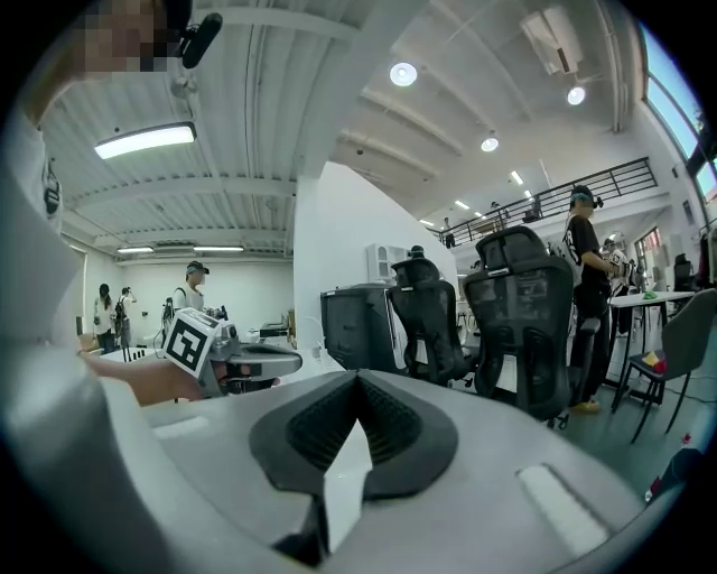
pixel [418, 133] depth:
370 cm.
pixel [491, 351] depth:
69 cm.
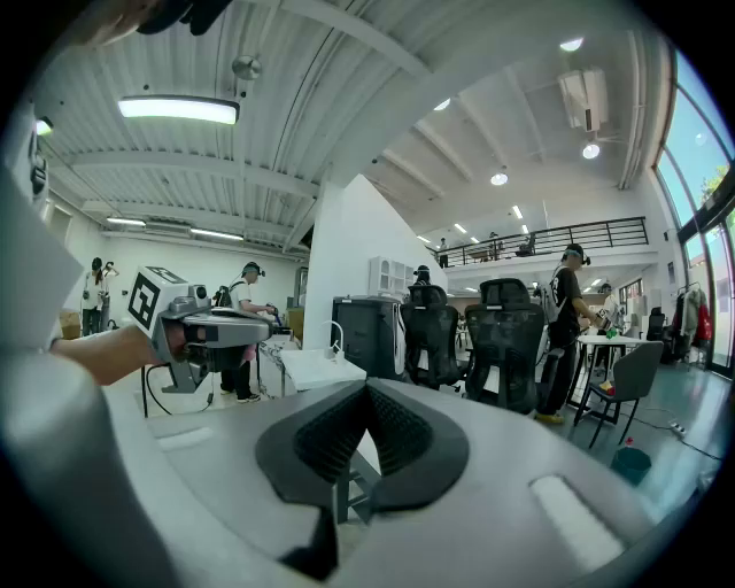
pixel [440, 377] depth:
119 cm.
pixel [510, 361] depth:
80 cm.
